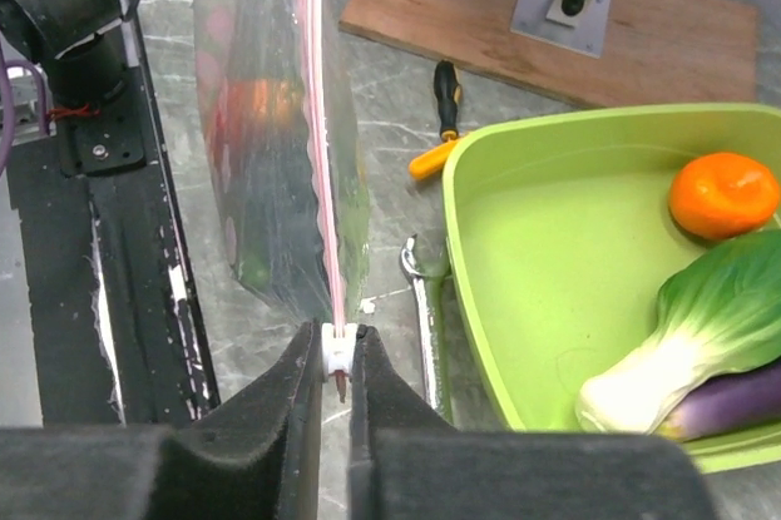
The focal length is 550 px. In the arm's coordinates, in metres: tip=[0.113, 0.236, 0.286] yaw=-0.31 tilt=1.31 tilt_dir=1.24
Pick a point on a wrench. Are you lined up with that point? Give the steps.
Wrench: at (428, 272)
Spot straight below the gripper: (325, 451)
Gap right in the picture ≈ 0.083 m
Gap up in the picture ≈ 0.146 m
Picture right, in the arm's axes = (cos(yaw), sin(yaw)) = (cos(-0.31), sin(-0.31)) = (0.952, -0.305)
Picture up, in the arm's axes = (-sin(yaw), cos(yaw)) = (0.305, 0.952)
Move = gap right * picture right + gap up * picture up = 0.083 * (0.952, -0.305) + 0.146 * (0.305, 0.952) = (0.124, 0.114) m
Goal = tip + move = (0.113, 0.236) + (0.124, 0.114) = (0.237, 0.350) m
Length of the move = sqrt(0.124^2 + 0.114^2) = 0.168 m
Lined up (within 0.02 m)? 0.168 >= 0.02, so no
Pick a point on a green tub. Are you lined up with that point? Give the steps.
Green tub: at (568, 244)
Spot straight below the gripper: (325, 451)
Gap right in the picture ≈ 0.212 m
Gap up in the picture ≈ 0.177 m
Picture right, in the arm's axes = (cos(yaw), sin(yaw)) = (cos(-0.31), sin(-0.31)) = (0.952, -0.305)
Picture up, in the arm's axes = (-sin(yaw), cos(yaw)) = (0.305, 0.952)
Move = gap right * picture right + gap up * picture up = 0.212 * (0.952, -0.305) + 0.177 * (0.305, 0.952) = (0.256, 0.104) m
Goal = tip + move = (0.113, 0.236) + (0.256, 0.104) = (0.369, 0.340) m
Length of the move = sqrt(0.256^2 + 0.104^2) = 0.276 m
Lined up (within 0.02 m)? 0.276 >= 0.02, so no
